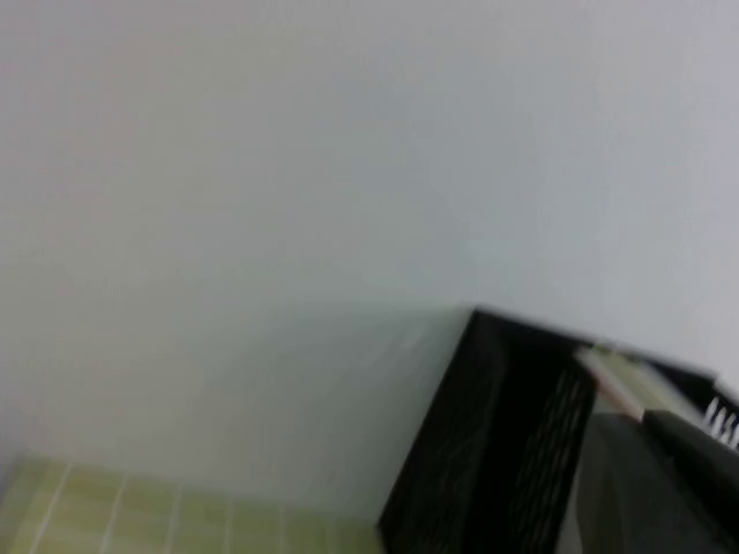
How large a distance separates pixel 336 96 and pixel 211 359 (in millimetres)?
232

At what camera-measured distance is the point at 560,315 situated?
23.74 inches

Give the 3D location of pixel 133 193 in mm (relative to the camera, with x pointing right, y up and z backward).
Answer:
(-171, 65, -505)

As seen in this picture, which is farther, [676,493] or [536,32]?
[536,32]

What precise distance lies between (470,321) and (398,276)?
0.079 meters

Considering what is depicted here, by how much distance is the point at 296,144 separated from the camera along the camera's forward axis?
0.508 m

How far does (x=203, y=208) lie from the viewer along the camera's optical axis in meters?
0.517

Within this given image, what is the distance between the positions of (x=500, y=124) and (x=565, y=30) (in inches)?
3.06

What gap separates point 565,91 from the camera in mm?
524

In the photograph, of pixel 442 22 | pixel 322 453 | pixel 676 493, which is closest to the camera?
pixel 676 493

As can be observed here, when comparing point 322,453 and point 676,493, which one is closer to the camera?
point 676,493

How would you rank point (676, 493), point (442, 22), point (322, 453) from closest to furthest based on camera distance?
point (676, 493)
point (442, 22)
point (322, 453)

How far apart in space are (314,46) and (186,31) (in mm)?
85

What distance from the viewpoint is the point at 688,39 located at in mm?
524

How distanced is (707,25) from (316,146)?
0.989ft

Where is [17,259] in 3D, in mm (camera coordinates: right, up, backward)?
(-257, 18, -514)

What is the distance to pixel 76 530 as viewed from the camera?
534mm

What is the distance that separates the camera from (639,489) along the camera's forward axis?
8.8 centimetres

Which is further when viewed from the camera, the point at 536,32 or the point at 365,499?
the point at 365,499

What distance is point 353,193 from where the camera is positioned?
1.737 feet

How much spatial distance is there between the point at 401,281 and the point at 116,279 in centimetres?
21.9

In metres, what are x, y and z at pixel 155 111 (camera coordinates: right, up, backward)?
(-0.149, 0.118, -0.484)

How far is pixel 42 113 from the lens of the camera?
475mm
